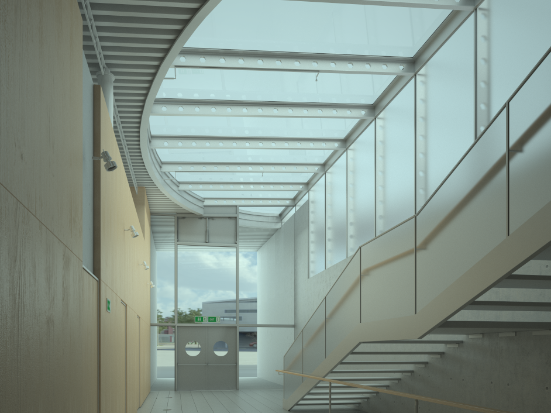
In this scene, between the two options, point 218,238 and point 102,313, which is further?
point 218,238

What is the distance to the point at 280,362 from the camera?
1584 centimetres

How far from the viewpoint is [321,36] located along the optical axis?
8.48 m

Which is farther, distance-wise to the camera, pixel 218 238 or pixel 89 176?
pixel 218 238

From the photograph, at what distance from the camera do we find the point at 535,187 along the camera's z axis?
352 cm

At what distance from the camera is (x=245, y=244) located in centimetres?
1671

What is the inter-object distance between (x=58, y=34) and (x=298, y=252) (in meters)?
13.0

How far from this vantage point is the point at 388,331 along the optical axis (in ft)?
17.9

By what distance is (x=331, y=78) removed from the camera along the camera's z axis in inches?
384

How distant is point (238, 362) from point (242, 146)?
7139mm

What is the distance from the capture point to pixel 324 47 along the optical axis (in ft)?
28.8

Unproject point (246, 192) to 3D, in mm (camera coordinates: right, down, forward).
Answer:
(-911, -404, 16408)

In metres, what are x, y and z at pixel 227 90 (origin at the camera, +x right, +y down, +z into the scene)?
(-0.86, -1.98, 9.91)

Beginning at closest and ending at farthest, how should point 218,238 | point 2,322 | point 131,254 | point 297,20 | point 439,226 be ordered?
1. point 2,322
2. point 439,226
3. point 297,20
4. point 131,254
5. point 218,238

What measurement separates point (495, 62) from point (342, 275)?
3.25 meters

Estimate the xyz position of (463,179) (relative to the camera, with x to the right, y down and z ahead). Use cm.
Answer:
(158, -21, 442)

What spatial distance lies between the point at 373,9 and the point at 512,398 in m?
5.58

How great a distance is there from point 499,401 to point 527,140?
3.57 m

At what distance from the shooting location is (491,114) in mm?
6952

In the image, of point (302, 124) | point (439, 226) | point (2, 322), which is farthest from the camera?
point (302, 124)

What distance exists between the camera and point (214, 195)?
1660 cm

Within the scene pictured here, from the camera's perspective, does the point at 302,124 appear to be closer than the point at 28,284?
No

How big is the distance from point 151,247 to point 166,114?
6.93 m
